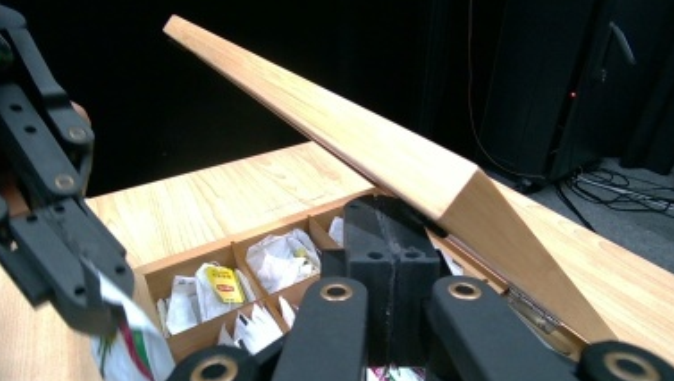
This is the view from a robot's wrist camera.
From where the picture was taken, pixel <415, 92> is about 147.4 cm away.
From where the picture was taken, pixel <449, 183> is about 7.1 cm away.
From where the picture was taken, pixel <419, 292> is about 7.9 cm away.
From where the picture was taken, pixel <183, 179> is about 54.7 cm away.
From where the picture was taken, pixel <251, 169> is about 57.2 cm away.
From where the picture was taken, pixel <533, 283> is about 9.3 cm away.
The camera depth at pixel <77, 208> is 12.0 cm.
